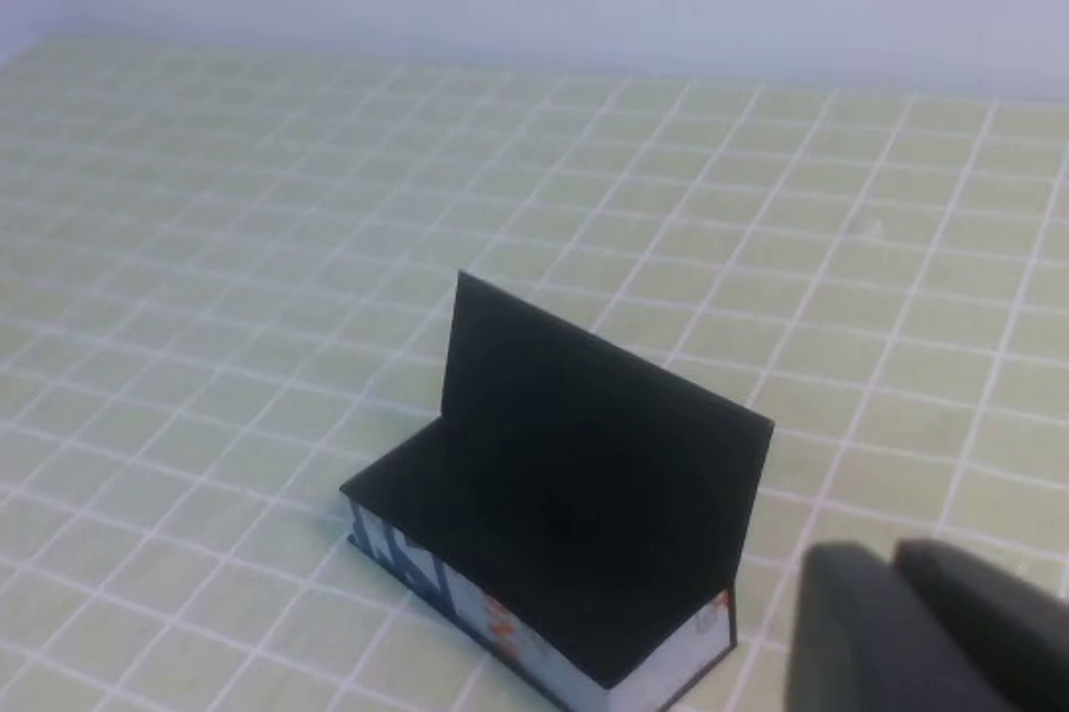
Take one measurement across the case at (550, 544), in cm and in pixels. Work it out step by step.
True size ~ 12.9 cm
Edge pixels: (492, 649), (651, 363)
Size in pixels = sqrt((651 - 492)**2 + (649 - 363)**2) = 327 px
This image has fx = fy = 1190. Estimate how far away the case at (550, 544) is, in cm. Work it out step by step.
Depth = focal length * true size / size in pixels = 1190 * 12.9 / 327 = 46.9 cm
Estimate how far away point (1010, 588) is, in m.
0.104
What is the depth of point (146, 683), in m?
0.506
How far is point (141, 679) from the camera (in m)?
0.508
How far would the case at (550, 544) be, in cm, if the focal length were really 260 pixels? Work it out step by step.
Depth = focal length * true size / size in pixels = 260 * 12.9 / 327 = 10.3 cm
